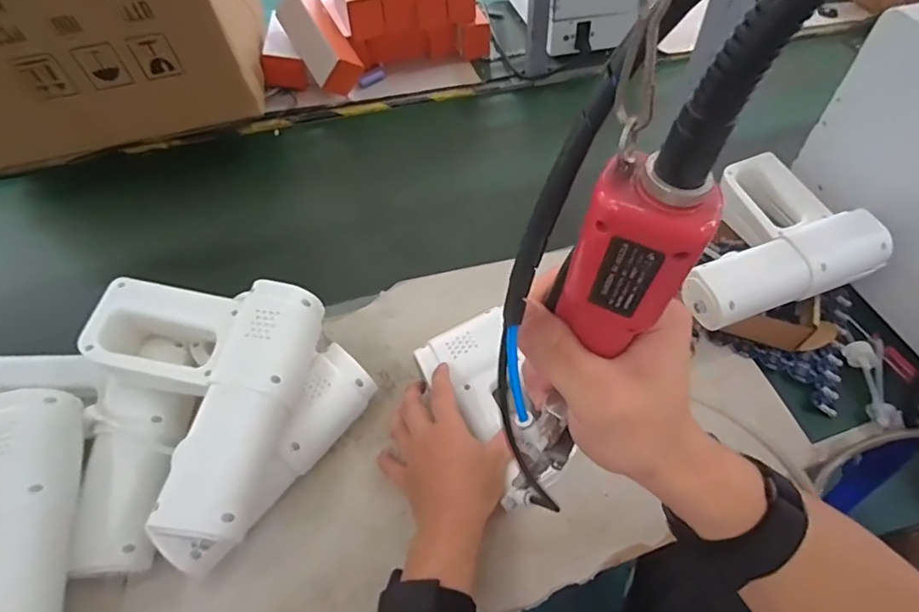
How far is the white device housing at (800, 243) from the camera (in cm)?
53.7
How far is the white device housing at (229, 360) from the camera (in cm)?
41.3
